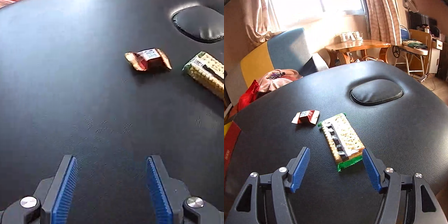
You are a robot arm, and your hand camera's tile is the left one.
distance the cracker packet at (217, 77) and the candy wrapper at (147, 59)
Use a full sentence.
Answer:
The segment joining the cracker packet at (217, 77) and the candy wrapper at (147, 59) has a length of 3.9 in.
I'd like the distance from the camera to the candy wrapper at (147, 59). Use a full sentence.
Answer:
The distance between the lens and the candy wrapper at (147, 59) is 11.1 in.
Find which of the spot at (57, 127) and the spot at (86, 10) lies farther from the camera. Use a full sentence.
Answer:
Of the spot at (57, 127) and the spot at (86, 10), the more distant from the viewpoint is the spot at (86, 10).
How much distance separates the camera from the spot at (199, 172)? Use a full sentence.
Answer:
Seen from the camera, the spot at (199, 172) lies at a depth of 8.6 in.
